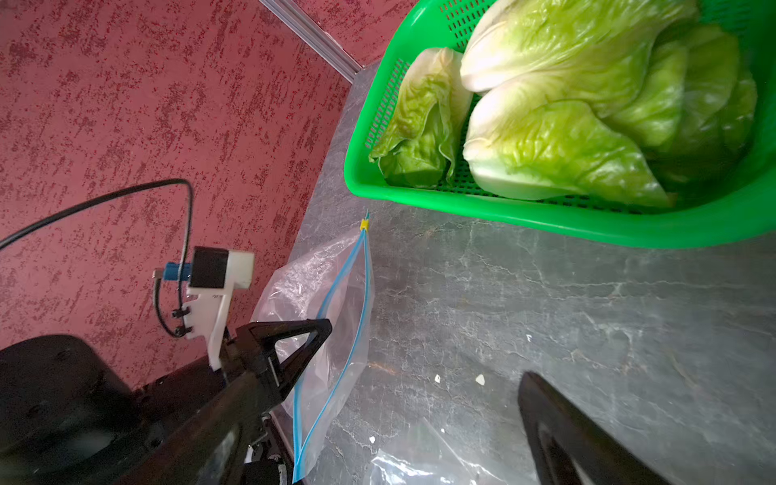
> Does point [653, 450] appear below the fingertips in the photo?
yes
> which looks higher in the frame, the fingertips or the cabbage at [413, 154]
the cabbage at [413, 154]
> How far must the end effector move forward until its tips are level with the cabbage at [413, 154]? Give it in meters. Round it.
0.23
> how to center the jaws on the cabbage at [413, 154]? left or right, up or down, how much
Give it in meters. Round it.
right by 0.03, then up by 0.03
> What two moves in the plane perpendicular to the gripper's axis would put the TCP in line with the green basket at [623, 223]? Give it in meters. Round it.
right by 0.12, then up by 0.03
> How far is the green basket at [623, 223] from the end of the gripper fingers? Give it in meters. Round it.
0.14
